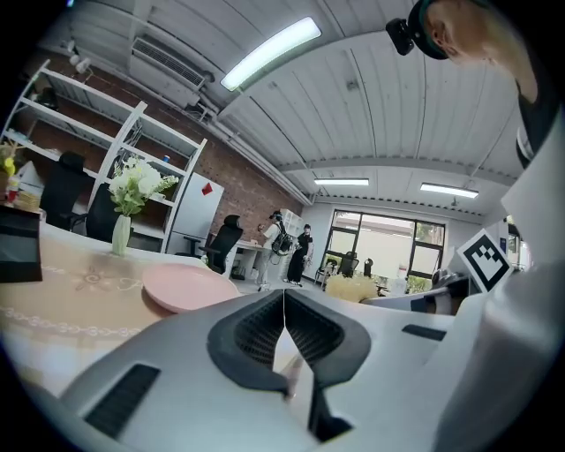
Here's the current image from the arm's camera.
Determine whether the surface at (225, 244) or the surface at (274, 186) is closer to the camera.
surface at (225, 244)
Can you see whether the surface at (314, 201) or the surface at (360, 220) is farther from the camera?
surface at (314, 201)
Check: the surface at (345, 190) nearer than 8 ft to camera?
no
Give me the depth of the surface at (177, 160). Give it in feet. Digits only.
5.7
Report the depth value at the surface at (348, 253). Give it in feet. Digits only.
11.8
How much is the distance from the surface at (360, 220) to the surface at (348, 253) in feet? Digits only.
3.8
